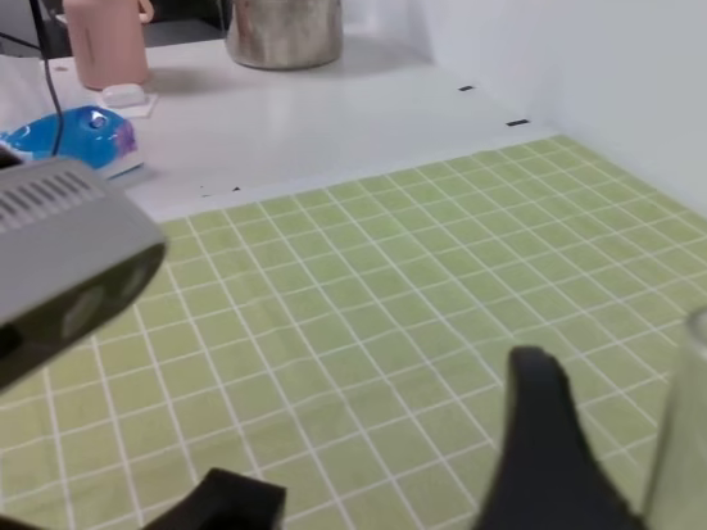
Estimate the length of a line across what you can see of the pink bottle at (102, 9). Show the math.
Physical span: about 12.6 cm
Opposite edges: (65, 16), (150, 1)
Span in the image = sqrt((150 - 65)^2 + (16 - 1)^2) = 86 px
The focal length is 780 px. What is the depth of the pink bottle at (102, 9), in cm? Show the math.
Distance = focal length * physical span / span in the image = 780 * 12.6 / 86 = 114.3 cm
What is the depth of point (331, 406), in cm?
58.5
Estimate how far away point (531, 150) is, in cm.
98.6
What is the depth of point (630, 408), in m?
0.587
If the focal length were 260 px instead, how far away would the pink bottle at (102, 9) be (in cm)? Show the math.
Distance = focal length * physical span / span in the image = 260 * 12.6 / 86 = 38.1 cm
